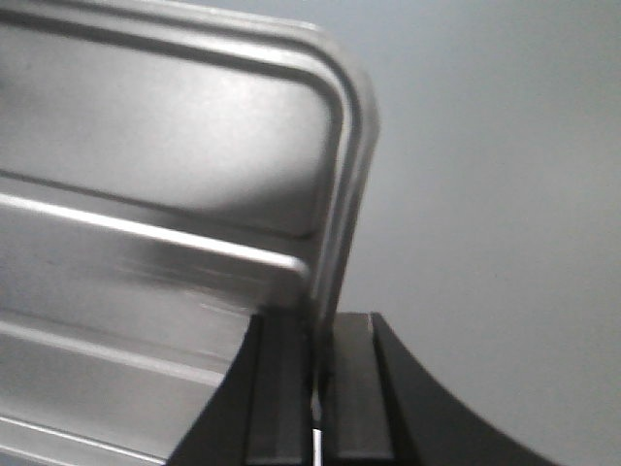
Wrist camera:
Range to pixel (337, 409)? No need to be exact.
In this image, the depth of pixel (337, 409) is roughly 8 centimeters.
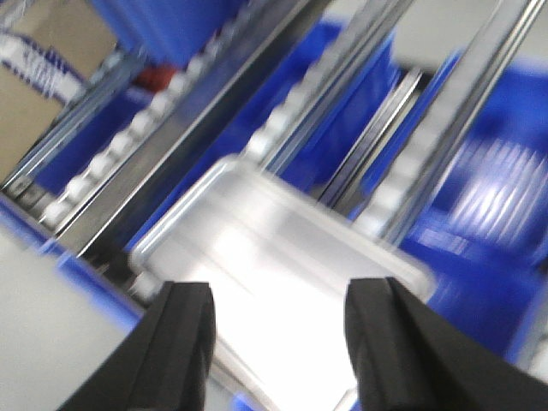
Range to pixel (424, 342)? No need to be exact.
In this image, the depth of pixel (424, 342) is roughly 8 centimeters.
